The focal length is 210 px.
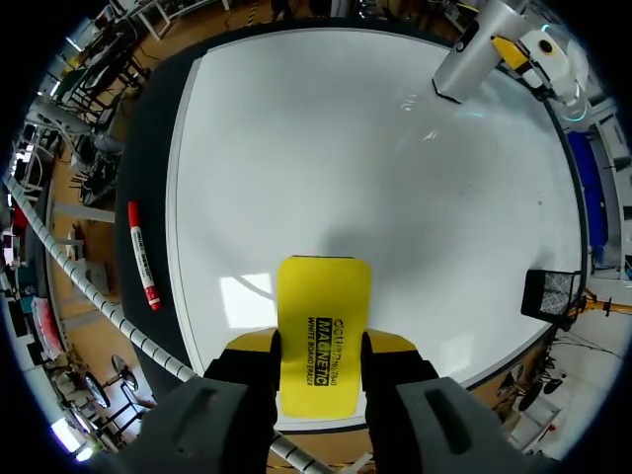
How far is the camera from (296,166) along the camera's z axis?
7.68 inches

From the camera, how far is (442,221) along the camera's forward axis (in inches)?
7.74

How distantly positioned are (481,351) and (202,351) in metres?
0.36

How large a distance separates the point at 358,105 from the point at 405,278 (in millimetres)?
199

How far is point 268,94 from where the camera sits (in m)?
0.20

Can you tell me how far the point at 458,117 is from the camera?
20.3cm

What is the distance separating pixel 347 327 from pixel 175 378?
0.894 ft

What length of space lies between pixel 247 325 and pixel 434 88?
1.264ft

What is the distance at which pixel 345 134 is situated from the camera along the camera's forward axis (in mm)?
198

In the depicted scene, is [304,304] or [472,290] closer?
[304,304]

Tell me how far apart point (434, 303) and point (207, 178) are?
0.917ft

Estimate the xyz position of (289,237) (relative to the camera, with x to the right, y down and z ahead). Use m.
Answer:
(-0.029, -0.004, 0.192)

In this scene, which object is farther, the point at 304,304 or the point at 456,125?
the point at 456,125

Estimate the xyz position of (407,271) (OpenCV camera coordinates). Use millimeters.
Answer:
(86, 29, 194)

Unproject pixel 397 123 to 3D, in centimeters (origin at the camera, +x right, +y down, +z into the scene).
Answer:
(8.7, -13.5, 20.0)

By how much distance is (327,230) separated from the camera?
193mm

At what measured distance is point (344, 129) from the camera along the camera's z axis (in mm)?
198

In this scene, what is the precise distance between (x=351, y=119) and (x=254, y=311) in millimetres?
225

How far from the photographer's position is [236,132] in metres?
0.20

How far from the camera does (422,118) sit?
20.1 cm

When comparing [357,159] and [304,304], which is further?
[357,159]
